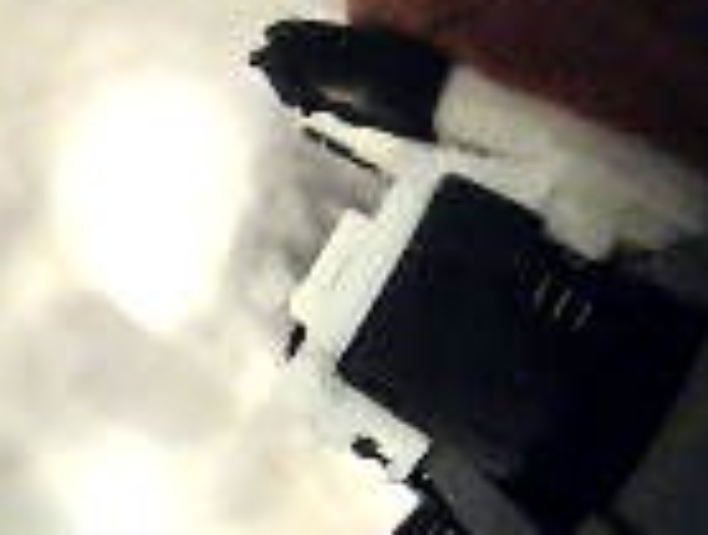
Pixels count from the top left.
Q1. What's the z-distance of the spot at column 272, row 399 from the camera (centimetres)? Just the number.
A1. 19.2

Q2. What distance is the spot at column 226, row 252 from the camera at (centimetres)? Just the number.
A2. 17.7

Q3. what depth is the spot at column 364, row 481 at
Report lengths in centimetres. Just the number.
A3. 21.0

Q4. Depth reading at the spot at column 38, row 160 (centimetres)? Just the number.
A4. 14.8

